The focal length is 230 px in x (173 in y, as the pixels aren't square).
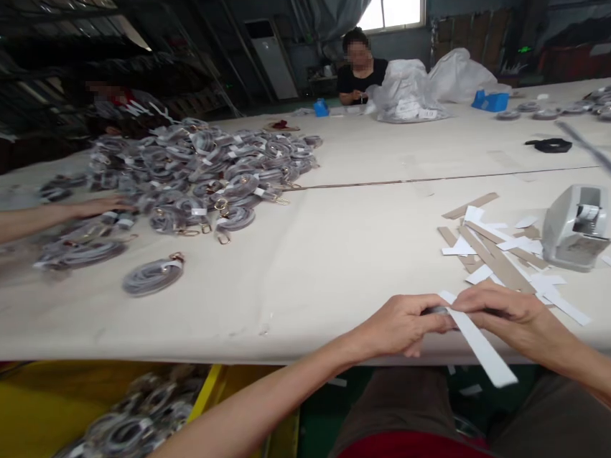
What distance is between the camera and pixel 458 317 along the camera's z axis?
0.218 m

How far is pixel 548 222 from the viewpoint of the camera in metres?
0.358

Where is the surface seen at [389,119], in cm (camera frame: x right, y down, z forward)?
(43.0, -76.1, 110.4)

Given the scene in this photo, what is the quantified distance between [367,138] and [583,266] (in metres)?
0.989

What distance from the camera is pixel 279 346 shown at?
0.408 meters

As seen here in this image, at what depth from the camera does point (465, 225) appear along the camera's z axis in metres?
0.441

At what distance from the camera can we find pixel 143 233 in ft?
2.674

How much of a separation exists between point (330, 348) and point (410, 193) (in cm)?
52.4

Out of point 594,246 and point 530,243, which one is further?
point 530,243

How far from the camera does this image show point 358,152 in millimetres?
893

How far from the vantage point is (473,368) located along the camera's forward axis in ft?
2.534

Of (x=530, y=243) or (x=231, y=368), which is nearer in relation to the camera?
(x=530, y=243)

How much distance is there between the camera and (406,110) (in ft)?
3.306

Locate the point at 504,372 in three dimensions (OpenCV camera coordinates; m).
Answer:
(0.139, 0.138, 0.136)

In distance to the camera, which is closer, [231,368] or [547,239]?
[547,239]

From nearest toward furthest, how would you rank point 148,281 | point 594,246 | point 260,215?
point 594,246
point 148,281
point 260,215

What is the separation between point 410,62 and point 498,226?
3.884 feet

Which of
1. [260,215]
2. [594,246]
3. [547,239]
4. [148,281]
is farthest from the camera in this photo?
[260,215]

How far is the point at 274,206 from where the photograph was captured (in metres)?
0.733

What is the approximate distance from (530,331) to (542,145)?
85.4 cm

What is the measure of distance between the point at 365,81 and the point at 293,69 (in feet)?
16.724

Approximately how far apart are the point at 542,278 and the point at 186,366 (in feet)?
3.810

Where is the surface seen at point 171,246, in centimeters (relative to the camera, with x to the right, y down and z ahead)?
(-32.1, 5.5, 72.7)
